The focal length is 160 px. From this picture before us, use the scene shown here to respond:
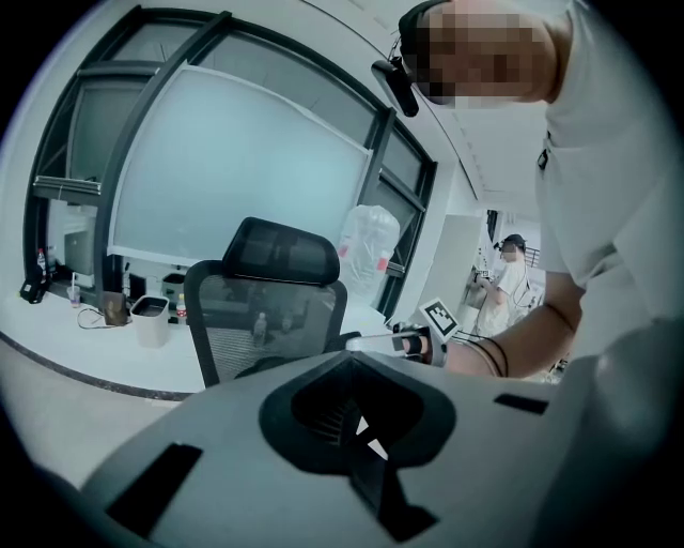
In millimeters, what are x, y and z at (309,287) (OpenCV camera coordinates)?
(-117, 47, 526)

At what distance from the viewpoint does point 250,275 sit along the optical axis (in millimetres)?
394

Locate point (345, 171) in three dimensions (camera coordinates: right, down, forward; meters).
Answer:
(0.008, -0.835, 1.198)

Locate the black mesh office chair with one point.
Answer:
(267, 310)

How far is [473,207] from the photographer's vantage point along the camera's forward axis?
2.154 metres

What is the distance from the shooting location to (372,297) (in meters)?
0.782

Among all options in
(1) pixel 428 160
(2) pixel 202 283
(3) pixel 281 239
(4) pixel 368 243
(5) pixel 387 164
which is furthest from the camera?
(1) pixel 428 160

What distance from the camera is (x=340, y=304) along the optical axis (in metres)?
0.610

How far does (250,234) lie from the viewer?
1.226 feet

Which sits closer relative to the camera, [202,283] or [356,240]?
[202,283]

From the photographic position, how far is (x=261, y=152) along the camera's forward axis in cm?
81.9

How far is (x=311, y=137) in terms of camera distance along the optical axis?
956 mm

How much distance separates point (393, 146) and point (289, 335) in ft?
6.440

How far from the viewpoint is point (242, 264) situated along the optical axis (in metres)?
0.366

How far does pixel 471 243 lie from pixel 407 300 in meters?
0.914

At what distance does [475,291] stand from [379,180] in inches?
55.99

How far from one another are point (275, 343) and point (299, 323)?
10.0cm

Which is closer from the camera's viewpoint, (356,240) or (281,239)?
(281,239)
